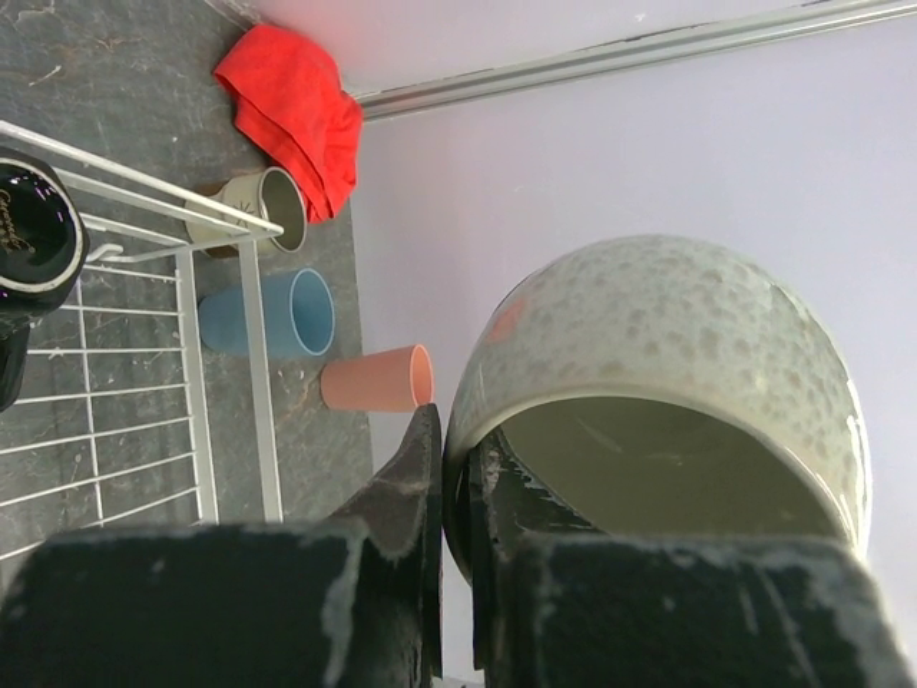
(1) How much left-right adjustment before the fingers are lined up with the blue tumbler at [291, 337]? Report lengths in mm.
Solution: 144 mm left
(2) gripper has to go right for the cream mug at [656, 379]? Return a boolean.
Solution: True
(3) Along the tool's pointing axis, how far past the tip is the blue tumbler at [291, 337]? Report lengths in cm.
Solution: 22.6 cm
